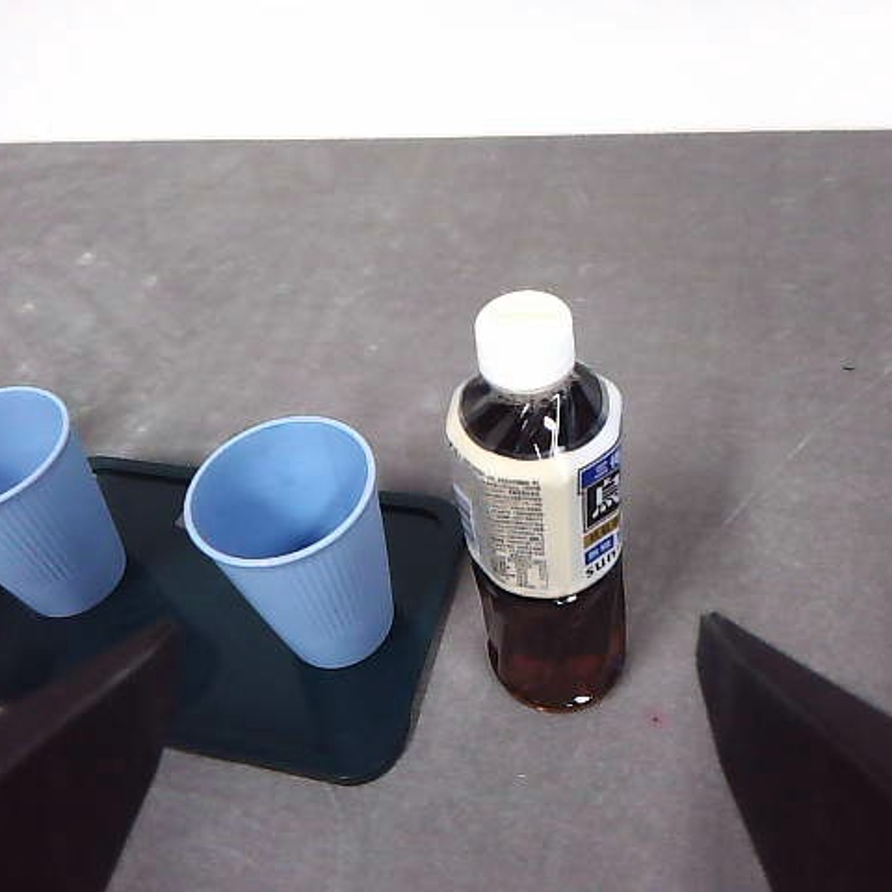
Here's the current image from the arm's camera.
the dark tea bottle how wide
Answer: 2.2 inches
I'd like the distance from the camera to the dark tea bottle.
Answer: 11.3 inches
